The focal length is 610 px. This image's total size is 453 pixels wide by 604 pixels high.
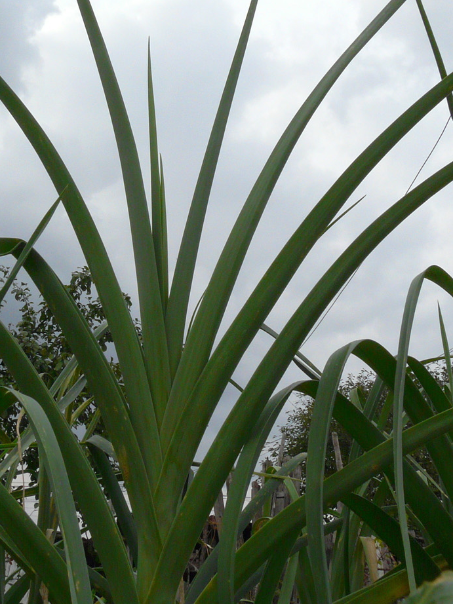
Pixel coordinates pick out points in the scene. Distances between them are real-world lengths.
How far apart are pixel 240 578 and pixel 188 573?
2565 mm

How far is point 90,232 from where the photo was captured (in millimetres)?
551

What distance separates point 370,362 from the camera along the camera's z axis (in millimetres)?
536

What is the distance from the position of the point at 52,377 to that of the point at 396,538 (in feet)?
13.0

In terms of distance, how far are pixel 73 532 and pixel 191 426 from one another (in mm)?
176

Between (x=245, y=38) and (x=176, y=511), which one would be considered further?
(x=245, y=38)

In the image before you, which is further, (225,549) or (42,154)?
(42,154)

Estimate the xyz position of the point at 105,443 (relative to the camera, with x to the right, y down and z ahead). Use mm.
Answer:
(-141, 163, 715)

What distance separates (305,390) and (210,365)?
13cm

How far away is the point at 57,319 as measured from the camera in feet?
1.59

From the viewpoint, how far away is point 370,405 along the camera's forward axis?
2.31 ft

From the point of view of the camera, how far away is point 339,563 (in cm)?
68

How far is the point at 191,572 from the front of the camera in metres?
3.23

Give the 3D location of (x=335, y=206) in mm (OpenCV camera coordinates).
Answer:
(92, -82, 519)

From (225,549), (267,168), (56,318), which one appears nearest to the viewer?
(225,549)

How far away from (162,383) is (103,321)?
0.99 ft

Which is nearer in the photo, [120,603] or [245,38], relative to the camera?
[120,603]

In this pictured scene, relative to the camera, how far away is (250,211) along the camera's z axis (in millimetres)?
603

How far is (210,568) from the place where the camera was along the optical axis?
2.05ft

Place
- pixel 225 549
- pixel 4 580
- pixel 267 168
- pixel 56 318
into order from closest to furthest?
pixel 225 549 → pixel 56 318 → pixel 267 168 → pixel 4 580

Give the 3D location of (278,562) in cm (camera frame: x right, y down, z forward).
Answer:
(5, 24, 59)

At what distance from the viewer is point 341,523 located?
2.39 ft

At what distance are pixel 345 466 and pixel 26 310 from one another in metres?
4.88
